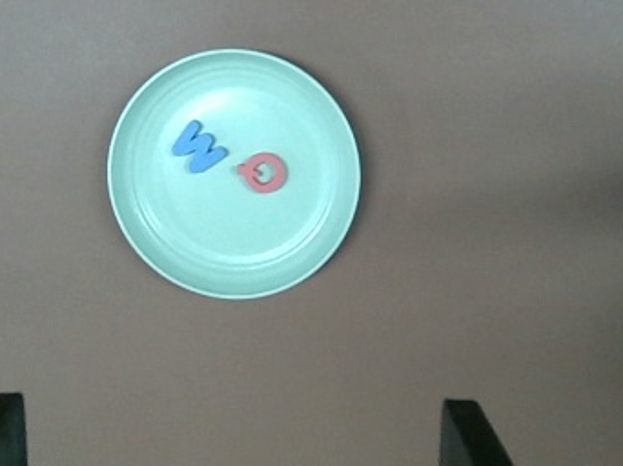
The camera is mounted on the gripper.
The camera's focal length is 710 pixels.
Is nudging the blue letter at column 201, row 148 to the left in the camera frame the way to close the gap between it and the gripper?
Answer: no
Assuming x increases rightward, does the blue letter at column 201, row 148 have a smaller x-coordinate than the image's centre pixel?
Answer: yes
